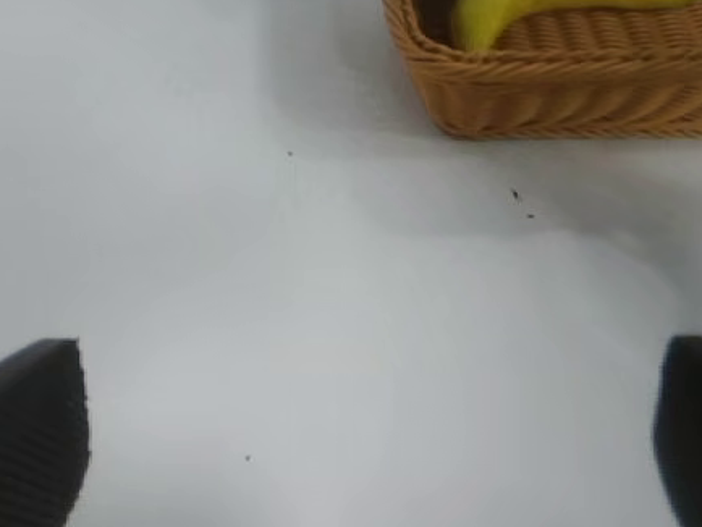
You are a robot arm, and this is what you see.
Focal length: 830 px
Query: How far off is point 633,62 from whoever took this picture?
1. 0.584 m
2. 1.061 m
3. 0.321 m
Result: 3. 0.321 m
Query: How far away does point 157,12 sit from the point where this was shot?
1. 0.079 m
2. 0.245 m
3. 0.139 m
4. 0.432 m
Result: 4. 0.432 m
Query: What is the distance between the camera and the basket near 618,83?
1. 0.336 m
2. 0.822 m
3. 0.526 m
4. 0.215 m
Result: 1. 0.336 m
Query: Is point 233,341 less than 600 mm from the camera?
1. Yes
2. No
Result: 1. Yes
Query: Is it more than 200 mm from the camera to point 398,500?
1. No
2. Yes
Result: 2. Yes
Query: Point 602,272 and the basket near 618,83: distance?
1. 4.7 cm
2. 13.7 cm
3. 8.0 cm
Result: 3. 8.0 cm
